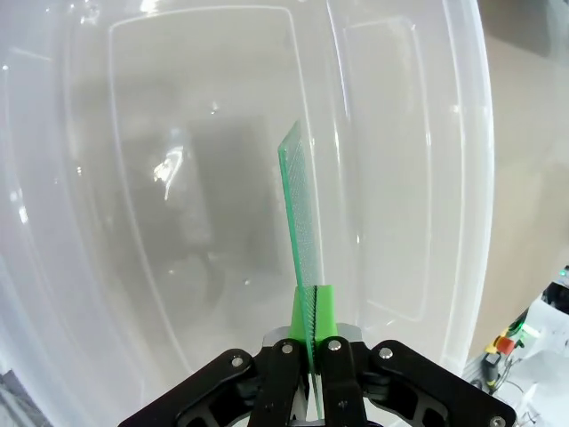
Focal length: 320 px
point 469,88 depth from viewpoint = 13.0cm
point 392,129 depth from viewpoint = 18.8cm
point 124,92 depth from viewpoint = 15.3cm
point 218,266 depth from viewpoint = 20.0cm
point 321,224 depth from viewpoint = 22.4cm
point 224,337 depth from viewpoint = 21.3cm
